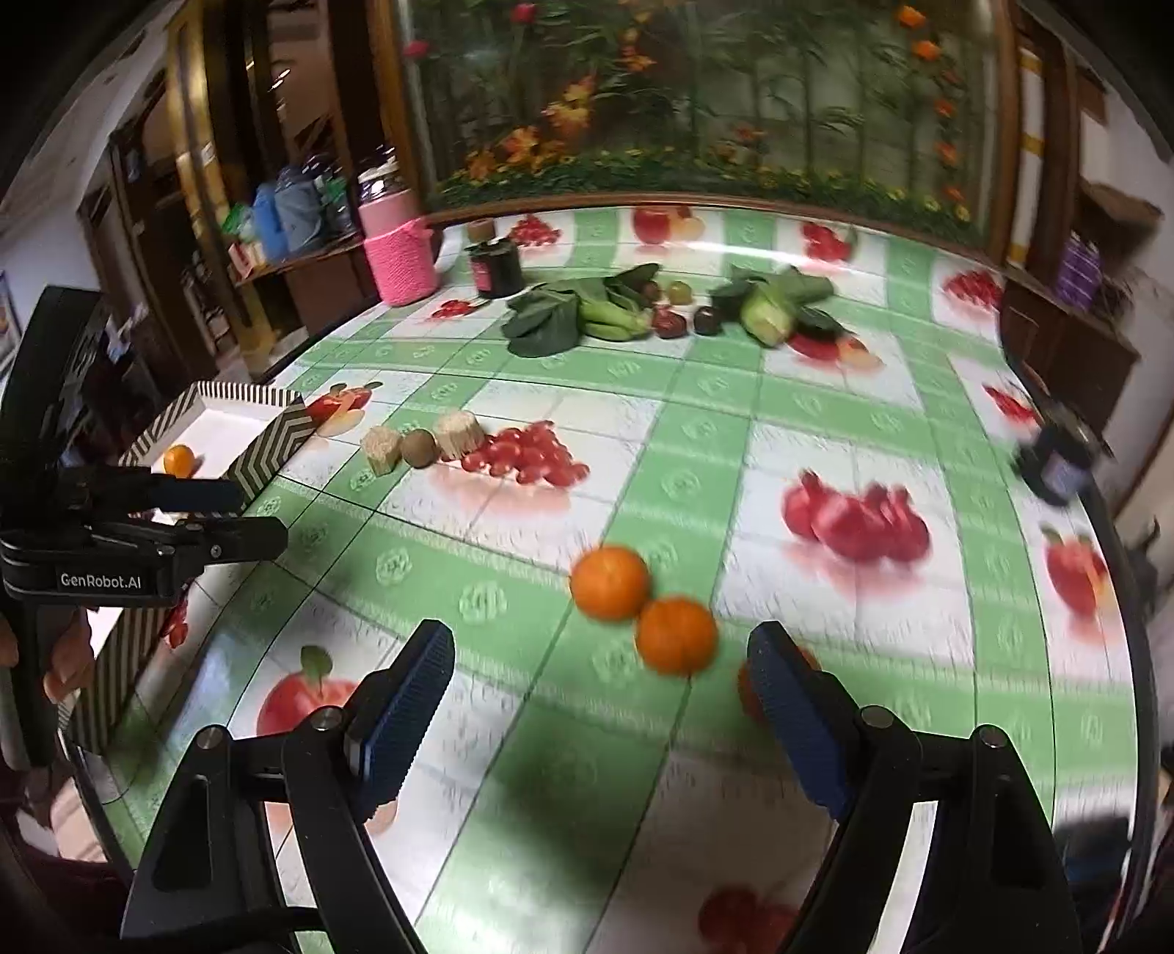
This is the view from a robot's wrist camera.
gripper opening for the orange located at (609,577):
3.2 centimetres.
